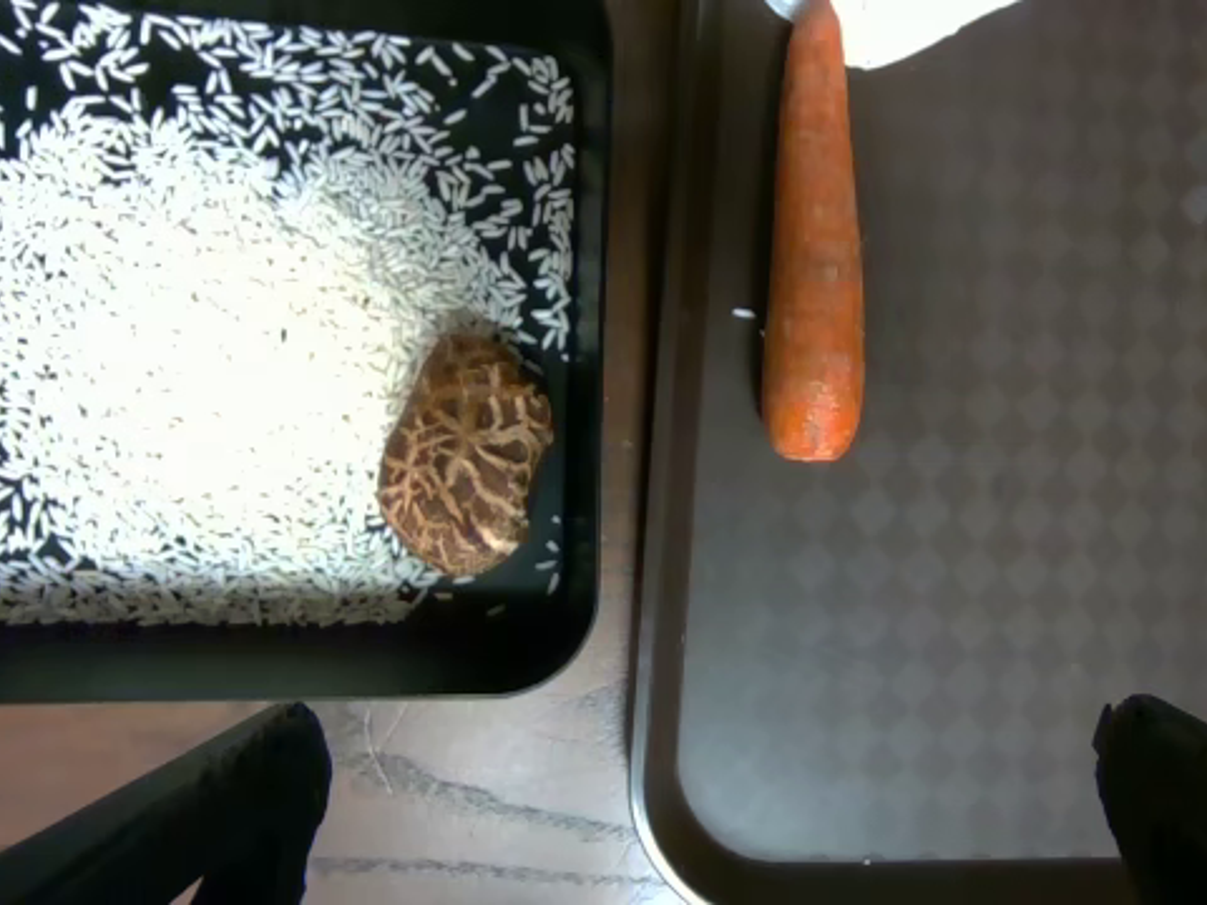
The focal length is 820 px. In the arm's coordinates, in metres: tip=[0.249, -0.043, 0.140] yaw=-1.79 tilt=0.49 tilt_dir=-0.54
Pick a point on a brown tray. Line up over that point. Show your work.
Brown tray: pixel (1107, 524)
Spot straight below the gripper: (628, 570)
Error right in the picture ≈ 0.155 m
Error up in the picture ≈ 0.013 m
Picture right, in the arm's axes = (cos(yaw), sin(yaw)) = (cos(-1.79), sin(-1.79)) = (-0.217, -0.976)
Picture up, in the arm's axes = (-sin(yaw), cos(yaw)) = (0.976, -0.217)
Move = error right * picture right + error up * picture up = 0.155 * (-0.217, -0.976) + 0.013 * (0.976, -0.217) = (-0.021, -0.154) m
Goal = tip + move = (0.249, -0.043) + (-0.021, -0.154) = (0.228, -0.197) m
Distance to move = sqrt((-0.021)^2 + (-0.154)^2) = 0.155 m
Lined up already (within 0.02 m)? 0.155 >= 0.02, so no
